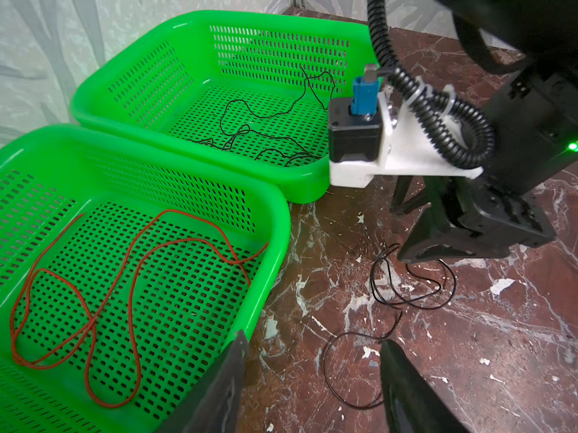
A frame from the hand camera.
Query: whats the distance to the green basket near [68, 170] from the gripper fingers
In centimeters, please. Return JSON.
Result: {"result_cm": 41.4}
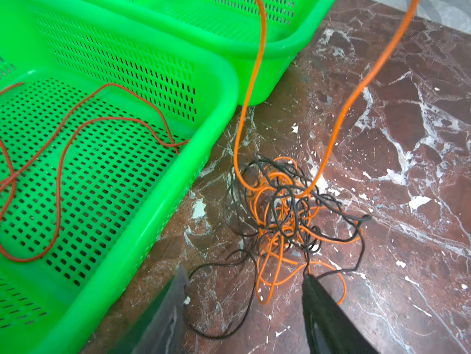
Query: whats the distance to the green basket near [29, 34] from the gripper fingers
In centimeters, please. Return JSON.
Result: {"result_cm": 40.6}
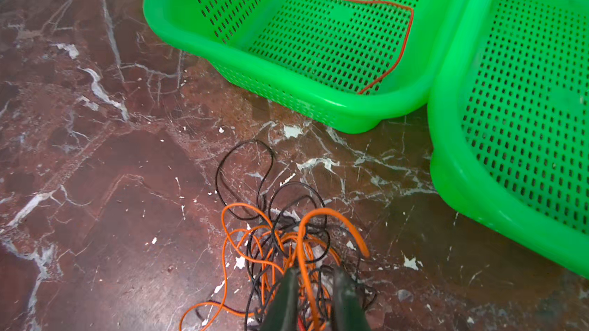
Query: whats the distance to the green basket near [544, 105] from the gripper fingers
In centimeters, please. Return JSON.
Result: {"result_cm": 28.7}
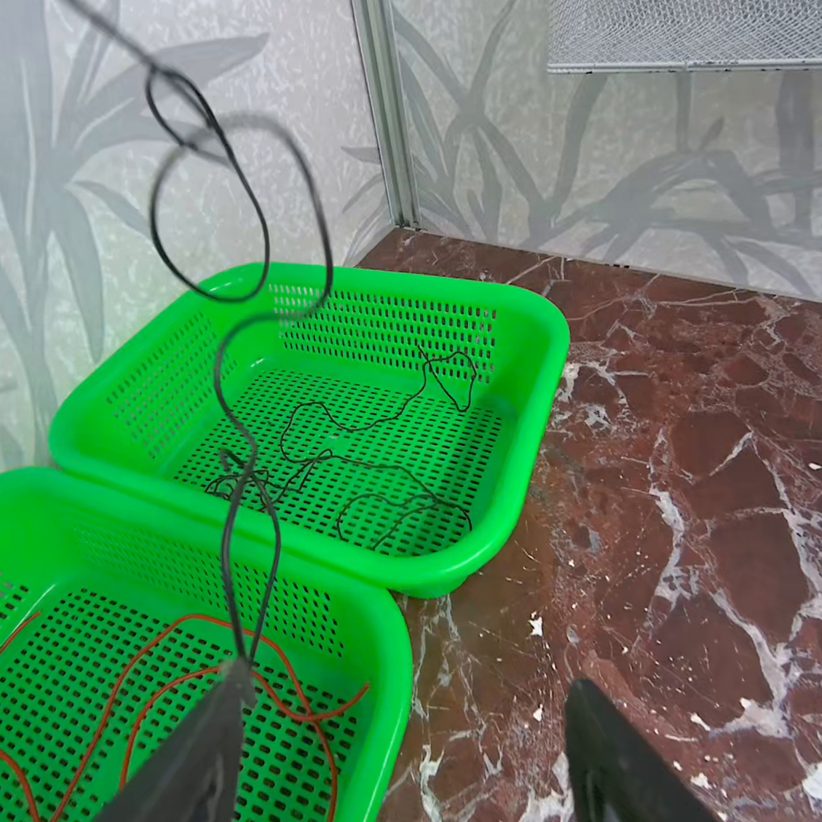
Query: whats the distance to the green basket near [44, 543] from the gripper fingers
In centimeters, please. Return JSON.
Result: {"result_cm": 41.9}
